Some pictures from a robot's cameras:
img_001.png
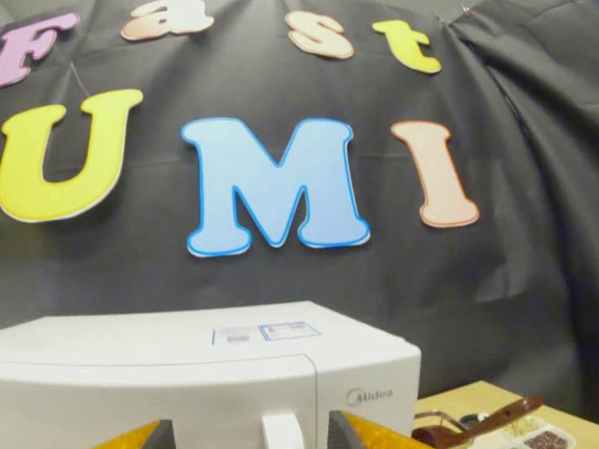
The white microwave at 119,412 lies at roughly 15 centimeters from the camera.
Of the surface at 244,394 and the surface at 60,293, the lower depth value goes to the surface at 244,394.
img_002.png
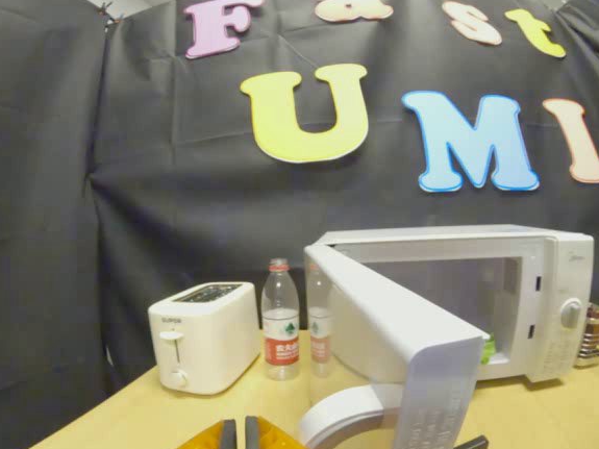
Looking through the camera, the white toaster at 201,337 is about 48 centimeters away.
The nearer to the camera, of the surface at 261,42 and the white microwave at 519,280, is the white microwave at 519,280.
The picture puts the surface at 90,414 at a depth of 38 centimeters.
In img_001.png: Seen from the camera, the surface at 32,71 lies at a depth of 60 centimeters.
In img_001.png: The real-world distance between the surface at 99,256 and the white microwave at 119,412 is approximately 46 centimeters.
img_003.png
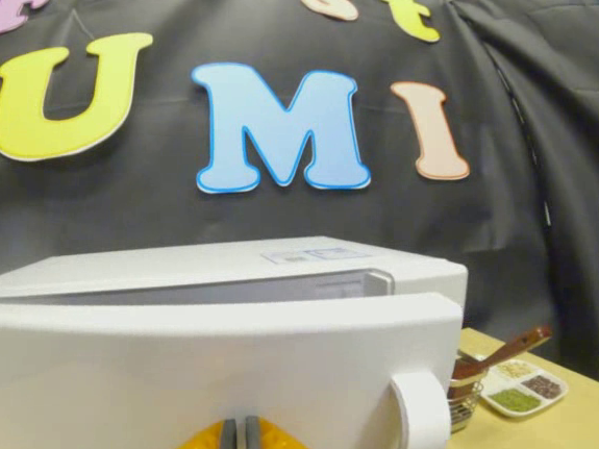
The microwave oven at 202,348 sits 13 centimeters from the camera.
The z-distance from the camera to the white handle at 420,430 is 12 centimeters.
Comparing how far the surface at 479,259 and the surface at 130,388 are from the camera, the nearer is the surface at 130,388.
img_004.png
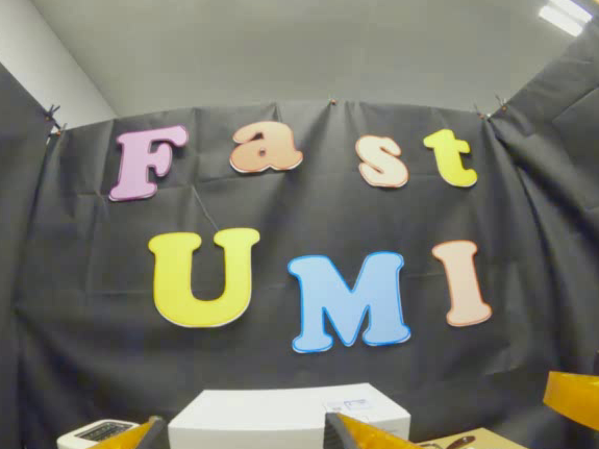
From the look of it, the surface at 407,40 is 218 centimeters from the camera.
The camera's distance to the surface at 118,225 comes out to 104 centimeters.
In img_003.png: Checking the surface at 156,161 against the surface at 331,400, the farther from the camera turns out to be the surface at 156,161.
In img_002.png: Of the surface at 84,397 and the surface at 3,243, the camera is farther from the surface at 84,397.
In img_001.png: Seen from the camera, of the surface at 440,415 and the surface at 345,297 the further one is the surface at 345,297.
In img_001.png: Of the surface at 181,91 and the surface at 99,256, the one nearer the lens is the surface at 99,256.
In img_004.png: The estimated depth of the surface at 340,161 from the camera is 123 centimeters.
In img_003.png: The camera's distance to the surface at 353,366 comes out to 14 centimeters.
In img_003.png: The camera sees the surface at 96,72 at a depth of 53 centimeters.
